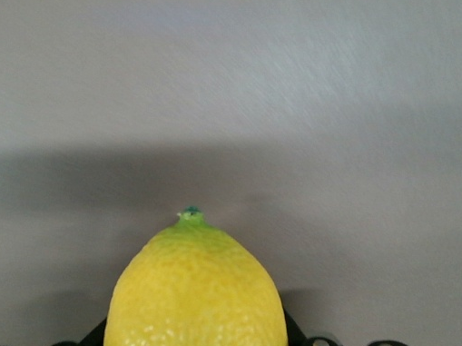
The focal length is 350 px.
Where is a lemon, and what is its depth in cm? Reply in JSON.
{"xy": [196, 322], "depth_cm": 9.5}
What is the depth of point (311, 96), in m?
0.154
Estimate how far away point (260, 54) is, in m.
0.152
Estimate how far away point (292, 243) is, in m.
0.164
